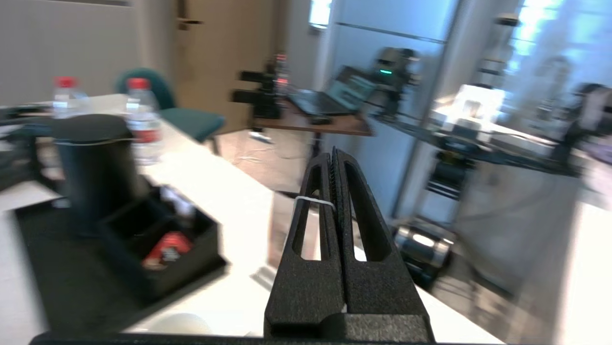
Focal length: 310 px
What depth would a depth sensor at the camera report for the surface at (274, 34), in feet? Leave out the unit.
9.2
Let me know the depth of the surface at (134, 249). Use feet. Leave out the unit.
1.5
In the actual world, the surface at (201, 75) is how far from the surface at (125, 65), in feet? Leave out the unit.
1.8
